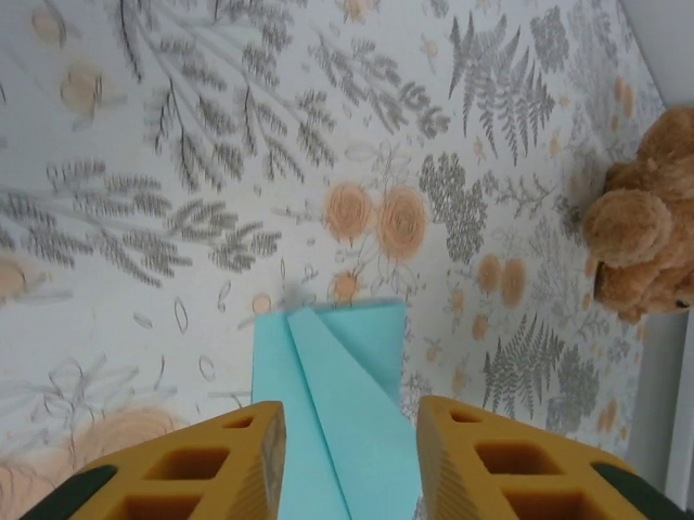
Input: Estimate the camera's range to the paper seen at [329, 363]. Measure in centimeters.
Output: 20 cm.
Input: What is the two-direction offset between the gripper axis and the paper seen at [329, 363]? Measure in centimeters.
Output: Left: 1 cm, down: 6 cm.
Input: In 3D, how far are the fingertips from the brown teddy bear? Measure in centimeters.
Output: 35 cm.
